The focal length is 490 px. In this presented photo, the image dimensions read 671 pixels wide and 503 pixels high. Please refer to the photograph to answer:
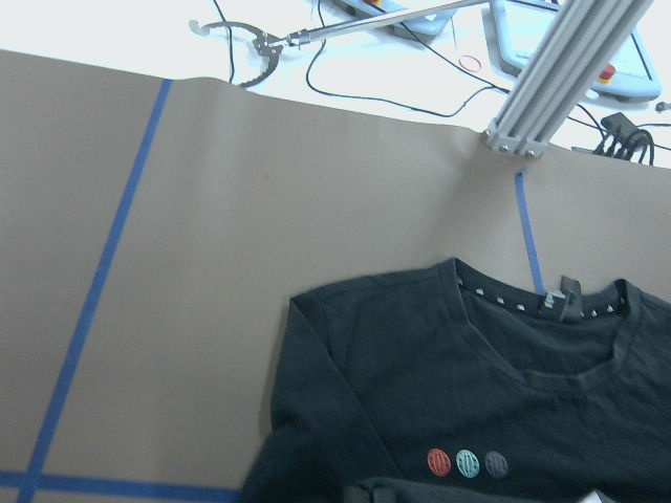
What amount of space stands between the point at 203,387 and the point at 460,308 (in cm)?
22.8

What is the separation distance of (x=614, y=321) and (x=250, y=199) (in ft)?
1.22

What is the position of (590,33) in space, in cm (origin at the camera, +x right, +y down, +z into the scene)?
(23.0, -20.0, 43.8)

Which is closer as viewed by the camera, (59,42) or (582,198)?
(582,198)

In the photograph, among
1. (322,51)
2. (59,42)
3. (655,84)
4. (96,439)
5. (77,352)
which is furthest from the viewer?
(655,84)

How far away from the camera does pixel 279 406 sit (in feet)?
1.20

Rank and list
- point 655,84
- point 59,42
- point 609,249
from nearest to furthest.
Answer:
point 609,249 → point 59,42 → point 655,84

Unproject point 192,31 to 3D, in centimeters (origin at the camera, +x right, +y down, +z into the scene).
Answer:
(-22.0, -34.1, 74.6)

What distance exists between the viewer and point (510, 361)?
417 mm

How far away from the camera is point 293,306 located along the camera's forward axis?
414 mm

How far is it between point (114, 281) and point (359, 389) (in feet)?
0.71

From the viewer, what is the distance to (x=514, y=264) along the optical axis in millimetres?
488

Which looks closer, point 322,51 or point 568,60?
point 568,60

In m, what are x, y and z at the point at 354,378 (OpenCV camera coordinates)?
(0.015, 0.099, 0.389)

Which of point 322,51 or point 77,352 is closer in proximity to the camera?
point 77,352

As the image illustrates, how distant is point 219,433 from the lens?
1.167 ft

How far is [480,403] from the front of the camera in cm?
39.2

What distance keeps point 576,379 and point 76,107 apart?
1.769 ft

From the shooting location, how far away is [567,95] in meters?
0.50

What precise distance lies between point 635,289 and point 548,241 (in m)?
0.10

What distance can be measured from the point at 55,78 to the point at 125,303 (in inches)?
11.03

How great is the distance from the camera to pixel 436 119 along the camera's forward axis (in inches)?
29.41

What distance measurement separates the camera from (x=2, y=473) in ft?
1.04
